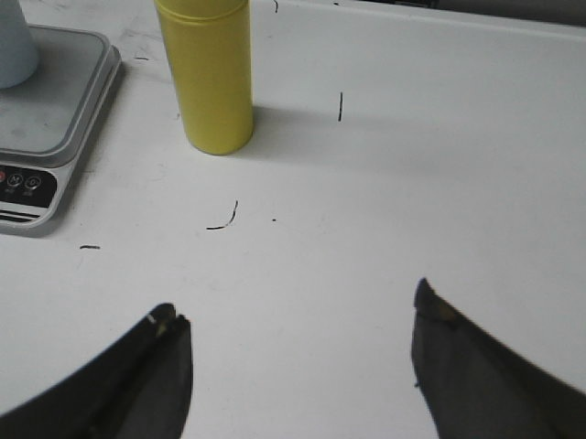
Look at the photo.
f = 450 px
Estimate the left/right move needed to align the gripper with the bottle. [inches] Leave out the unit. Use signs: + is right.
-2.5

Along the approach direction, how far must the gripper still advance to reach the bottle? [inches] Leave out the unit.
9.7

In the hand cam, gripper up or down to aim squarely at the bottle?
up

